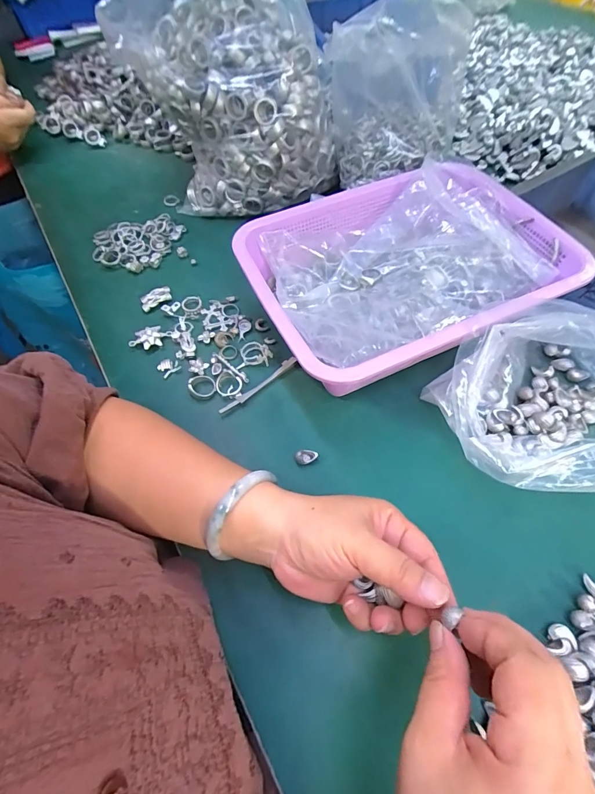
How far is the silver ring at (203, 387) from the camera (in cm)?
38.6
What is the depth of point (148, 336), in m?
0.41
